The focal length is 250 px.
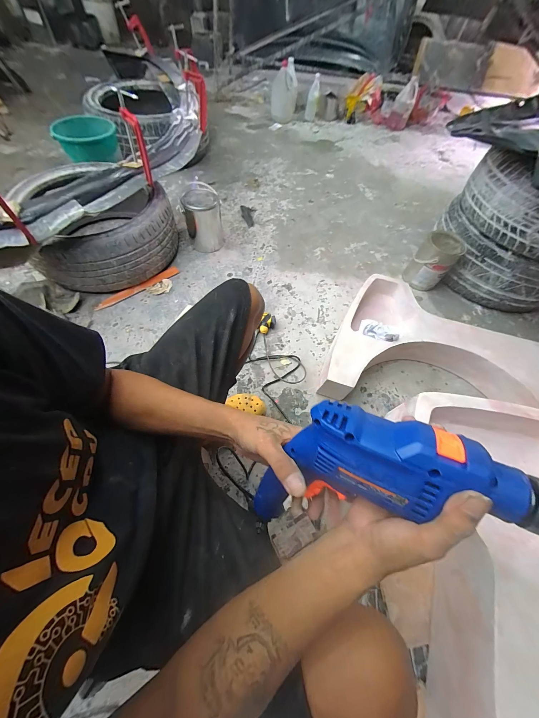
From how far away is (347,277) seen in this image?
3.944ft

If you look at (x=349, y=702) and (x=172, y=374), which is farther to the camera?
(x=172, y=374)

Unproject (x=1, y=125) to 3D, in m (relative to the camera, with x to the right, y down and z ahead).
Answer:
(-1.688, -1.476, 1.564)

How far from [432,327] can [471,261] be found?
430 millimetres

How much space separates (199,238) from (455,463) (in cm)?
126.2

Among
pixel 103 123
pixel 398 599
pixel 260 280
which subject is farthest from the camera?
pixel 103 123

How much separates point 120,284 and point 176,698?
1.119 m

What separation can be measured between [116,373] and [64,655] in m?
0.295

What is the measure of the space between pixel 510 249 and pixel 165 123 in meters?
1.700

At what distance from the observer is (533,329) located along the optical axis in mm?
1142

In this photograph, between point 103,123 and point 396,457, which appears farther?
point 103,123

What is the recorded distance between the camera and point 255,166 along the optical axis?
5.561 feet

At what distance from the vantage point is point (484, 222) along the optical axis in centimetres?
98.9

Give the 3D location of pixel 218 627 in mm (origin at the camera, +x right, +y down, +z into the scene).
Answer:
(-53, 279, 258)

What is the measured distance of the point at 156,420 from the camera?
0.354 meters

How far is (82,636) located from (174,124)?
1.666m

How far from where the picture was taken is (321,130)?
2.066m

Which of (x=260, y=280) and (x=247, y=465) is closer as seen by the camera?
(x=247, y=465)

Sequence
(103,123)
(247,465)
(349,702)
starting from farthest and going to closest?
(103,123) > (247,465) > (349,702)

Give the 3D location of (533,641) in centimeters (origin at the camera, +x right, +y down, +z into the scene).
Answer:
(34.7, 37.1, 32.6)

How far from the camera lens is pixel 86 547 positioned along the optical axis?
9.86 inches

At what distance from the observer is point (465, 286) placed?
1151mm

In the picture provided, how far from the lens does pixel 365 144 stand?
1.988m
